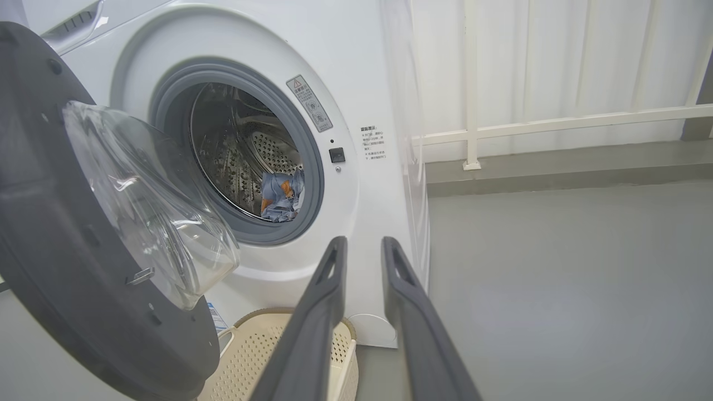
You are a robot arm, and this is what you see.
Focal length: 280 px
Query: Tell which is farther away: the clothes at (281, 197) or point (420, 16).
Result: As for the clothes at (281, 197) and point (420, 16), the farther away is point (420, 16).
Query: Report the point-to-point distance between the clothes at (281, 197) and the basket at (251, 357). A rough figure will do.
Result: A straight line from the clothes at (281, 197) to the basket at (251, 357) would be 373 millimetres long.
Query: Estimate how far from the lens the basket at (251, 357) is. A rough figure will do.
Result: From the lens, the basket at (251, 357) is about 625 millimetres away.
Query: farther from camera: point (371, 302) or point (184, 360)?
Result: Of the two, point (371, 302) and point (184, 360), the farther is point (371, 302).
